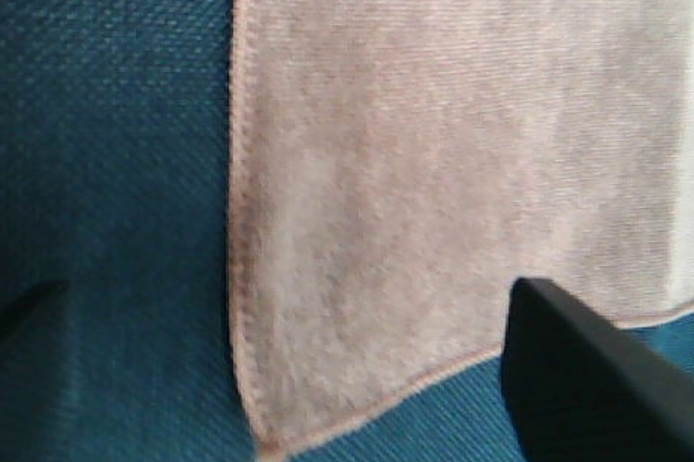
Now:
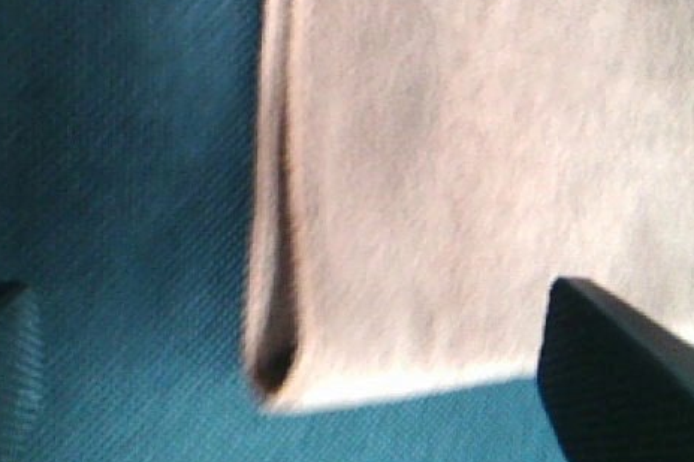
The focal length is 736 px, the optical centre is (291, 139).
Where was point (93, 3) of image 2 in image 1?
out of view
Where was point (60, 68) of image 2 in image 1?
out of view
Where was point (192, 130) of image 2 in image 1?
out of view
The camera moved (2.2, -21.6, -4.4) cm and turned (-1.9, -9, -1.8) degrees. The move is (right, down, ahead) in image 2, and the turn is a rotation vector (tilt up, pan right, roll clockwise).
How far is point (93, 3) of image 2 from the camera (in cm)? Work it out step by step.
Match in image 1: out of view, so can't triangulate
Depth by eye ≈ 12.8 cm
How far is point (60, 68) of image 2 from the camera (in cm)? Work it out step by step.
Match in image 1: out of view, so can't triangulate
Depth by eye ≈ 12.7 cm
